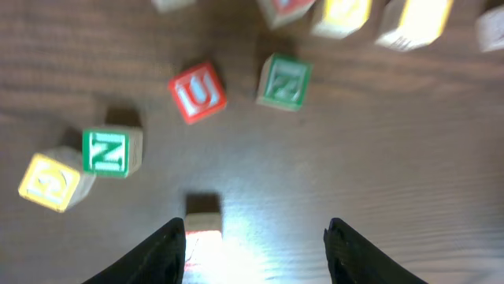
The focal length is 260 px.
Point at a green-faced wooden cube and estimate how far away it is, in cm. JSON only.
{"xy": [111, 142], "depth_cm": 16.7}
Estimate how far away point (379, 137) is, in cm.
21.9
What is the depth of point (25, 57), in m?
0.181
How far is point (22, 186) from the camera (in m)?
0.165
